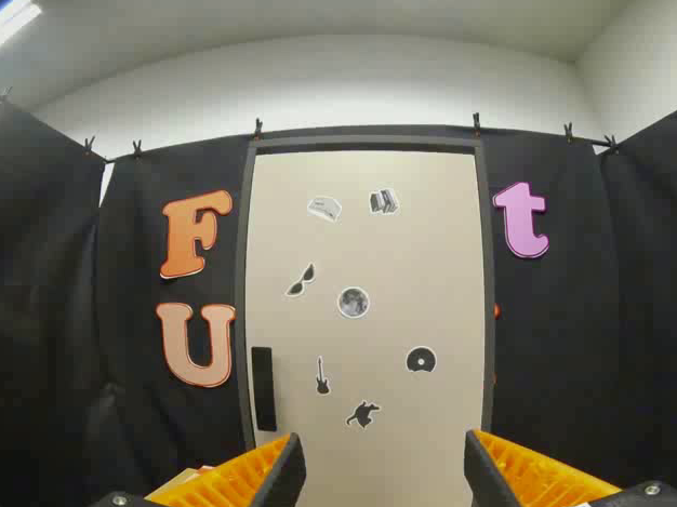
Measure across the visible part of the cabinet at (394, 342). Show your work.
Physical span ≈ 37.1 cm
Opposite edges: (238, 342), (491, 342)
Apparent span = 491 − 238 = 253 px
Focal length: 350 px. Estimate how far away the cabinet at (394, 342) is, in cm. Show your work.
Distance from the camera = focal length × physical span ÷ apparent span = 350 × 37.1 ÷ 253 = 51.3 cm
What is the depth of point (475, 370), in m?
0.487
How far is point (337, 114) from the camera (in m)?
1.277
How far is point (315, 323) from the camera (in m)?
0.492
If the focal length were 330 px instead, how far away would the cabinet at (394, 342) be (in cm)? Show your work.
Distance from the camera = focal length × physical span ÷ apparent span = 330 × 37.1 ÷ 253 = 48.4 cm
